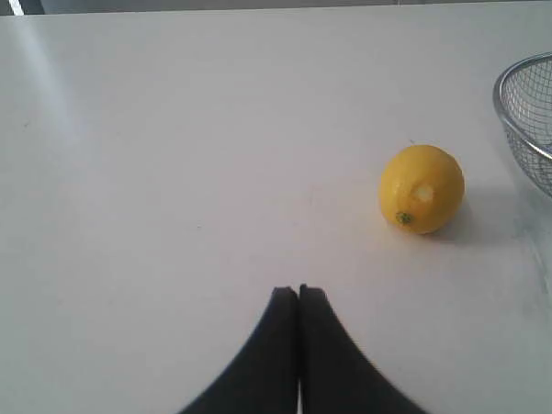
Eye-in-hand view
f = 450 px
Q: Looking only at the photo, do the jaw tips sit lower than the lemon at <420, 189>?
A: yes
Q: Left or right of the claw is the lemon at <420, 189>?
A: right
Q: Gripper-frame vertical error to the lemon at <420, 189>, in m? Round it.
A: down 0.02 m
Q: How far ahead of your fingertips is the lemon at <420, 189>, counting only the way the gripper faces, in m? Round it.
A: 0.17 m
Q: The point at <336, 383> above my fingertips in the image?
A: no
